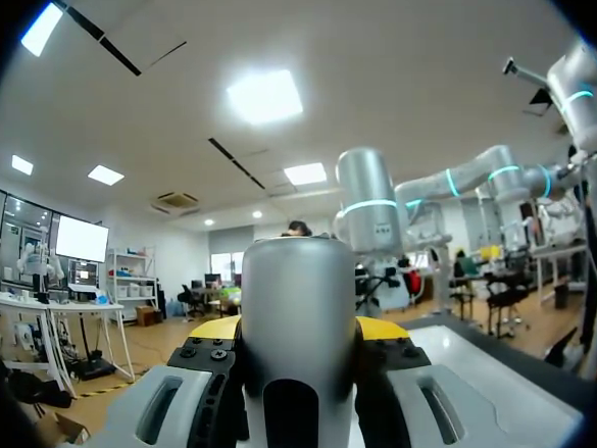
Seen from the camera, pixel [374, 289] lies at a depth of 30cm.
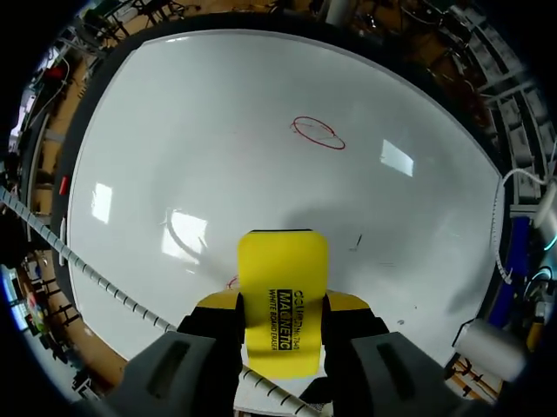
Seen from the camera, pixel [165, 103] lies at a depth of 16cm.
